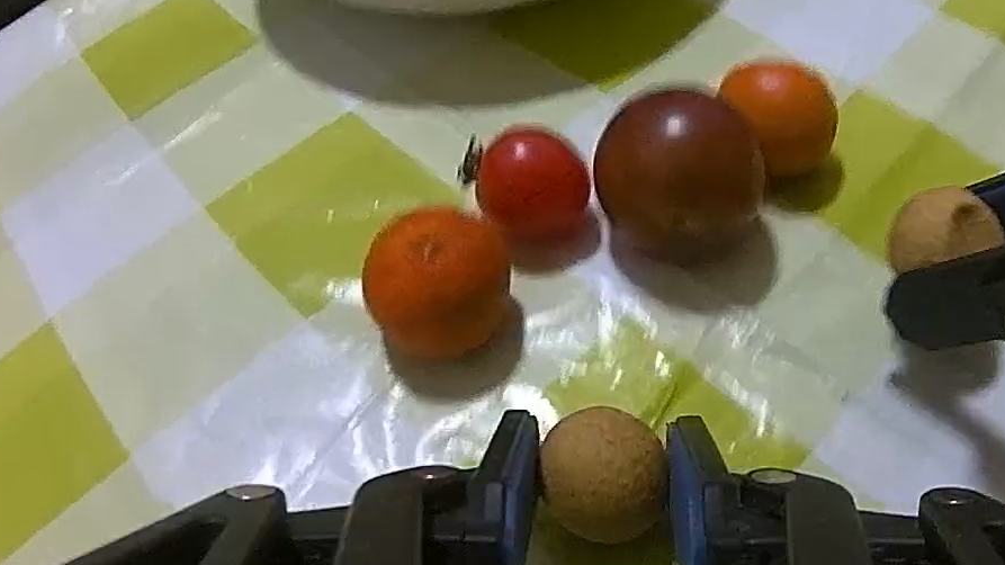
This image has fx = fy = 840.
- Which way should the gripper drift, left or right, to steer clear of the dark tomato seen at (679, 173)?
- Left
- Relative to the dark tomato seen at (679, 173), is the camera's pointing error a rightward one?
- No
